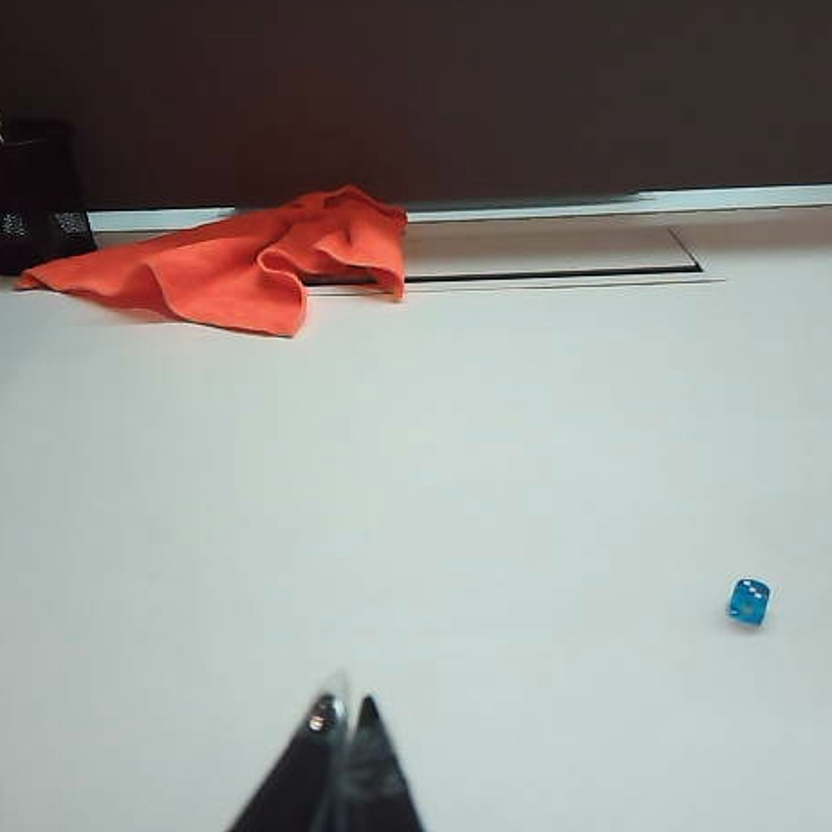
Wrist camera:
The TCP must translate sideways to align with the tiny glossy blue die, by 13 centimeters to the right.
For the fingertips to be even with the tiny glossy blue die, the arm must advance 16 centimeters.
